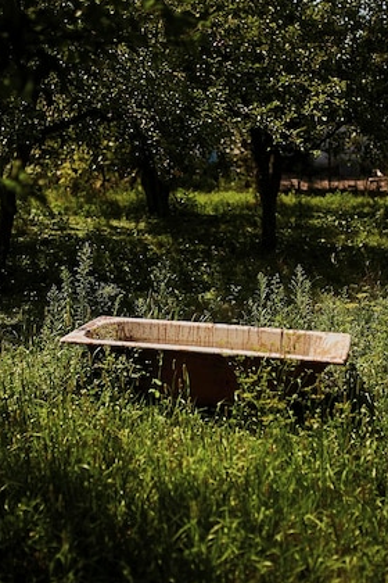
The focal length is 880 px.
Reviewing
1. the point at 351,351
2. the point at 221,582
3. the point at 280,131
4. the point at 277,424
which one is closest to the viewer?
the point at 221,582

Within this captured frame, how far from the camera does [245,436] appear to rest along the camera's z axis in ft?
15.2

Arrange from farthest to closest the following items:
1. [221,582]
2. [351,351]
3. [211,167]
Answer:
[211,167] > [351,351] > [221,582]

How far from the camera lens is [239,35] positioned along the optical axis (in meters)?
12.5

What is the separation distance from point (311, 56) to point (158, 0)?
1038cm

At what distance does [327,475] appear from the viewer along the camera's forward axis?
382cm

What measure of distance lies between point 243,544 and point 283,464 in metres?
0.81

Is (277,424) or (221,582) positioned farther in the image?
(277,424)

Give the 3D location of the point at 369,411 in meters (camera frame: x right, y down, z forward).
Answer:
(1.03, 0.71, 5.25)

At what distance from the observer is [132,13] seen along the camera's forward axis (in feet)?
33.6

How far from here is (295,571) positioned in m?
3.01

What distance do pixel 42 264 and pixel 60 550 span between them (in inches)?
348

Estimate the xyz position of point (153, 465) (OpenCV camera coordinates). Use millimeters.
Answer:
(-176, 748, 3819)

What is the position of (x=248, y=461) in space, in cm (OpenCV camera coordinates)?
(24, 76, 398)

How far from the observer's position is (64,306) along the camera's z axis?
7.92 m

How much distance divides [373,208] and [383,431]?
555 inches

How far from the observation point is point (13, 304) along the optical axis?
9.93 metres

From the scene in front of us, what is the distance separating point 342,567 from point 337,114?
36.2 feet

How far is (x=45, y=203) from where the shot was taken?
230cm

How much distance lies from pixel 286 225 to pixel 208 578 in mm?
13124

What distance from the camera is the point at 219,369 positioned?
5.62m

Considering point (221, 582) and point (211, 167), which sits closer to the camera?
point (221, 582)
